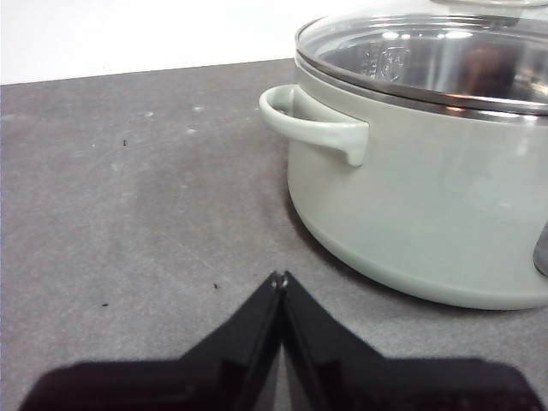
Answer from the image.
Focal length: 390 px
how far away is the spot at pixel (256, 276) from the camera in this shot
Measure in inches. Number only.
10.8
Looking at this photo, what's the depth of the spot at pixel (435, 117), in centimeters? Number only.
17.3
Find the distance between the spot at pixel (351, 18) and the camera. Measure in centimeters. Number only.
32.0
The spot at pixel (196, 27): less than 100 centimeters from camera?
yes
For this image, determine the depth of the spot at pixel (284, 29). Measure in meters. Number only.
0.702
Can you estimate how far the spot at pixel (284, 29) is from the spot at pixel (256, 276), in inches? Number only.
22.3
